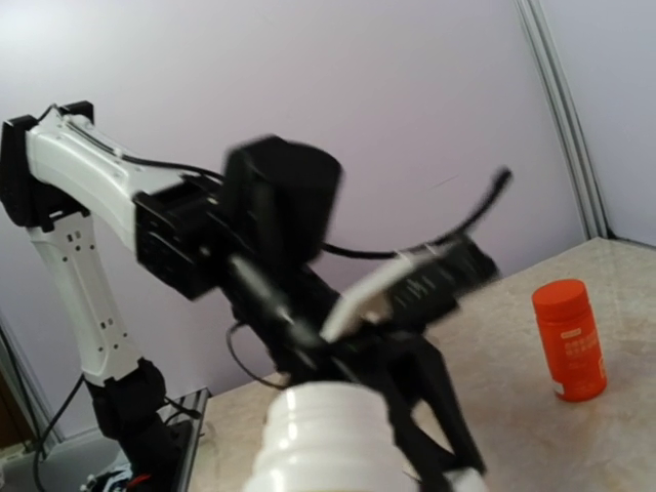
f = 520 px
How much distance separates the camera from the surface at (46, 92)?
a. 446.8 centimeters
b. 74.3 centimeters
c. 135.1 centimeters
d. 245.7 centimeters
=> b.
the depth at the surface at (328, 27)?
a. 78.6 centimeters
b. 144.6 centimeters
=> a.
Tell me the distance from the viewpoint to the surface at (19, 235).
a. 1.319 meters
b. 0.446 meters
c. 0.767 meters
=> c.
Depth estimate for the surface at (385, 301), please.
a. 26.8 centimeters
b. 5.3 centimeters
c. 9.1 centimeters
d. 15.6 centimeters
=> a.
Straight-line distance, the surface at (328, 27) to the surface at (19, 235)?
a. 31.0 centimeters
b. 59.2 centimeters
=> b.
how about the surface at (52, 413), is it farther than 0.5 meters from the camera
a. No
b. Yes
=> b.
